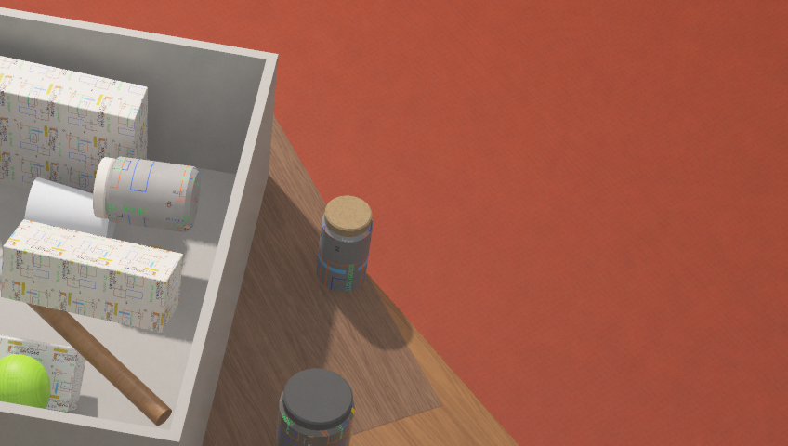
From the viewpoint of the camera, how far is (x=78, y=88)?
8.224 feet

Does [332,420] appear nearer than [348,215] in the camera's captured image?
Yes

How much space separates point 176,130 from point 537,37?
136.5 centimetres

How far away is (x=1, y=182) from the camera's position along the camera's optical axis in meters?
2.616

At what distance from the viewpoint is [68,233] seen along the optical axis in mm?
2315

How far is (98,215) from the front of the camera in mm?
2466

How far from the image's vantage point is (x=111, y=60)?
254.8 centimetres

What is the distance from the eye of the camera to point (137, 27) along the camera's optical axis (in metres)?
3.759

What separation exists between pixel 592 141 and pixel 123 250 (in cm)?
154.6

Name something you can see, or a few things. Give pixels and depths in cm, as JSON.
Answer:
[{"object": "jar", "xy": [147, 193], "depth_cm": 243.9}]

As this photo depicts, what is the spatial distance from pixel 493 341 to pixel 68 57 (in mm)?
1062

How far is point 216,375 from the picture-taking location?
242.4 centimetres

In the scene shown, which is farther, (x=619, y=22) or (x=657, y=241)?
(x=619, y=22)

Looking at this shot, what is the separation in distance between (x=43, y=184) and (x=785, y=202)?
159.2cm

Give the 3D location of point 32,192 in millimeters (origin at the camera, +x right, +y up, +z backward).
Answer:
(-447, 37, -2501)

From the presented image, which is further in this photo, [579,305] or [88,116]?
[579,305]

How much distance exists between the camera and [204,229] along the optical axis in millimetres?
2602

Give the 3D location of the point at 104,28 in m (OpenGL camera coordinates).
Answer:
(-0.360, 0.242, -2.517)
